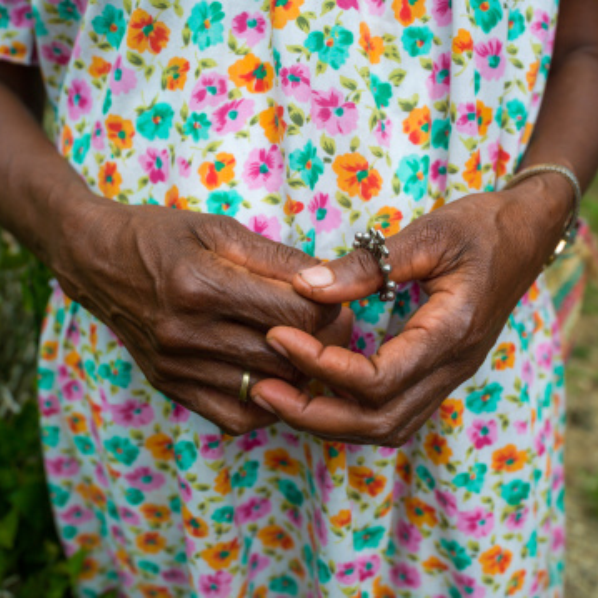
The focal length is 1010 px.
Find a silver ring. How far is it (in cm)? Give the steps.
Location: (380, 257)
Opposite edges: (367, 232), (392, 300)
Size in the image = √((392 - 367)² + (300 - 232)²) = 72 px
Physical size ≈ 4.0 cm
Depth = focal length · physical size / size in the image = 1010 · 4.0 / 72 = 56.1 cm
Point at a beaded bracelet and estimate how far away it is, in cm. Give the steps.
Location: (577, 200)
Opposite edges: (542, 164), (572, 242)
Size in the image = √((572 - 542)² + (242 - 164)²) = 84 px
Physical size ≈ 5.6 cm
Depth = focal length · physical size / size in the image = 1010 · 5.6 / 84 = 67.3 cm
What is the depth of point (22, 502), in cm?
79.2
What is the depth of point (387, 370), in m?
0.539
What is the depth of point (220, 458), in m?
0.638
